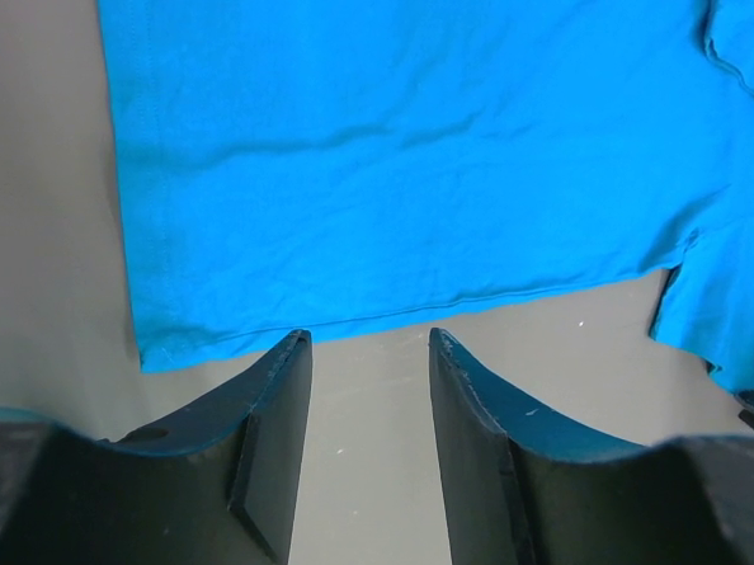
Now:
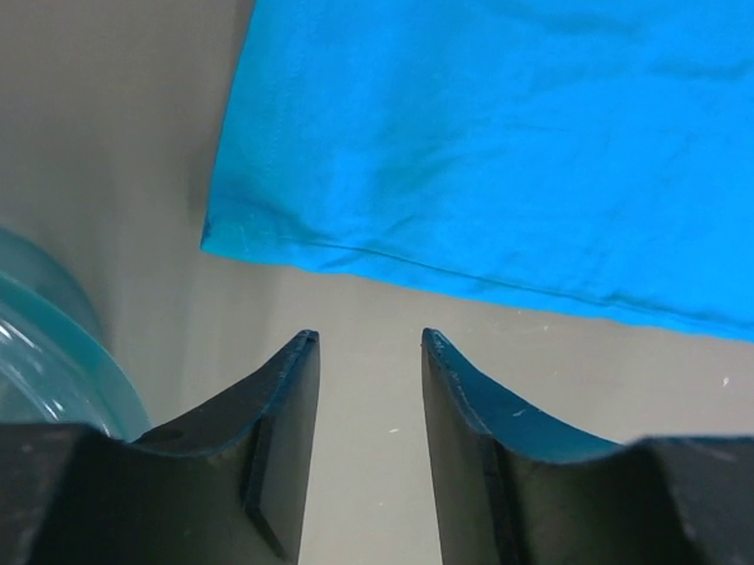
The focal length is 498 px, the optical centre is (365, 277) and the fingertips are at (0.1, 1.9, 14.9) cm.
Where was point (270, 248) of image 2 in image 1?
[189, 354]
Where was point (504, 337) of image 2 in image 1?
[391, 353]
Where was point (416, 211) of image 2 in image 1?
[286, 291]
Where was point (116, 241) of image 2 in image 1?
[82, 390]
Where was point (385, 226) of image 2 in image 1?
[268, 309]
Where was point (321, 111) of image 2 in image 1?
[192, 253]
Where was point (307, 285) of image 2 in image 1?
[229, 369]
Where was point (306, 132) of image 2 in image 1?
[187, 270]
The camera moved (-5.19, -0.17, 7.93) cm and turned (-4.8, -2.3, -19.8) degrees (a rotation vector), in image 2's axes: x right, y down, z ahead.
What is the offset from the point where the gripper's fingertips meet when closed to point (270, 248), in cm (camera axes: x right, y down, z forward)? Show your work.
Match in image 1: (189, 354)
Lens distortion: small
With the camera's turn undone = (189, 354) rotated by (4.8, 2.3, 19.8) degrees = (203, 252)
Parallax in x = 203 - 270 = -67 px
Pixels from centre = 203 - 365 = -162 px
Depth = (focal length × move right - pixels from centre × move ahead) / parallax = (498 × (-5.19) - (-162) × 7.93) / (-67) = (-2584.62 - (-1284.66)) / (-67) = -1299.96 / (-67) = 19.4 cm
Right of the camera = (x - centre x) × depth / focal length = (270 - 365) × 19.4 / 498 = -3.7 cm
Down from the camera = (y - centre y) × depth / focal length = (248 - 277) × 19.4 / 498 = -1.1 cm
From the fingertips = (right, down, depth) - fingertips = (-3.7, -1.1, 19.4) - (0.1, 1.9, 14.9) = (-3.8, -3.0, 4.5) cm
Between the fingers? no
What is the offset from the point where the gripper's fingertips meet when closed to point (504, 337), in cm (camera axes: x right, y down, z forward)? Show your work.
Match in image 1: (391, 353)
Lens distortion: small
With the camera's turn undone = (391, 353) rotated by (4.8, 2.3, 19.8) degrees = (390, 319)
Parallax in x = 390 - 504 = -114 px
Pixels from centre = 390 - 365 = 25 px
Depth = (focal length × move right - pixels from centre × move ahead) / parallax = (498 × (-5.19) - 25 × 7.93) / (-114) = (-2584.62 - 198.25) / (-114) = -2782.87 / (-114) = 24.4 cm
Right of the camera = (x - centre x) × depth / focal length = (504 - 365) × 24.4 / 498 = 6.8 cm
Down from the camera = (y - centre y) × depth / focal length = (337 - 277) × 24.4 / 498 = 2.9 cm
From the fingertips = (right, down, depth) - fingertips = (6.8, 2.9, 24.4) - (0.1, 1.9, 14.9) = (6.7, 1.0, 9.5) cm
Between the fingers? no
